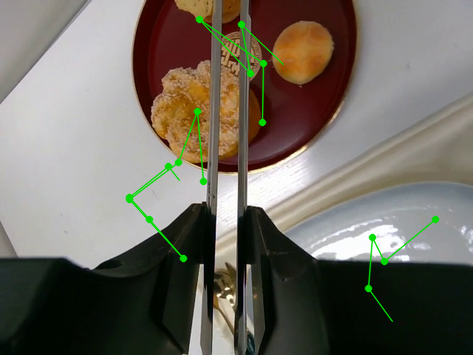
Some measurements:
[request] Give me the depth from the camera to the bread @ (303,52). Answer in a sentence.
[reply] It's 316 mm away.
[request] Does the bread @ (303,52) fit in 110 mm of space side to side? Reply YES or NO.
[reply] YES.
